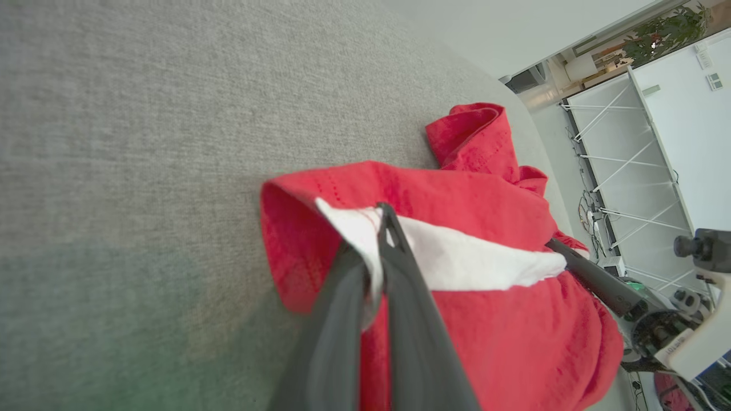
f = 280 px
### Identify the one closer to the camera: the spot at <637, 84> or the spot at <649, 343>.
The spot at <649, 343>.

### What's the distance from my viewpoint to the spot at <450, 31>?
Approximately 69.2 centimeters.

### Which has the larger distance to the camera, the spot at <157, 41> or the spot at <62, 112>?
The spot at <157, 41>.

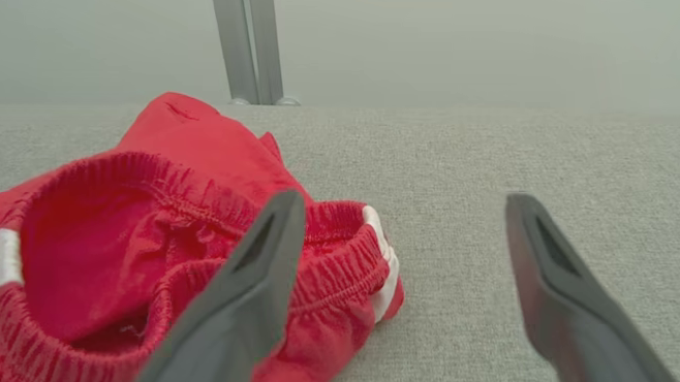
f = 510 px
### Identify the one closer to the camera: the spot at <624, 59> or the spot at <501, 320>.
The spot at <501, 320>.

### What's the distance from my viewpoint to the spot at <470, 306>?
Approximately 23.4 centimeters.

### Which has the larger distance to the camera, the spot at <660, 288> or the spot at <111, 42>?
The spot at <111, 42>.

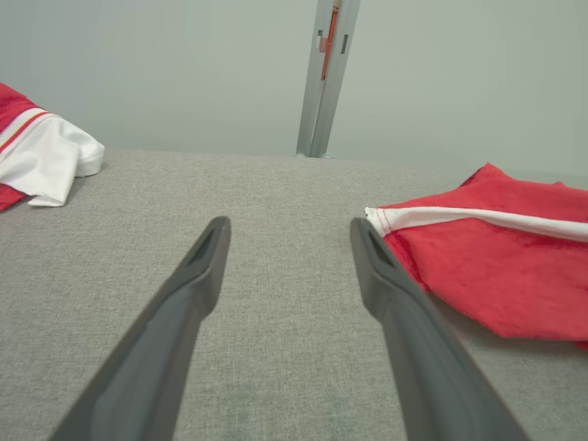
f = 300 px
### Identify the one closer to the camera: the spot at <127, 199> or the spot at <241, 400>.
The spot at <241, 400>.

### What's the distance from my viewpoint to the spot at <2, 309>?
Approximately 17.5 centimeters.

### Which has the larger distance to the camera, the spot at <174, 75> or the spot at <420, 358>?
The spot at <174, 75>.

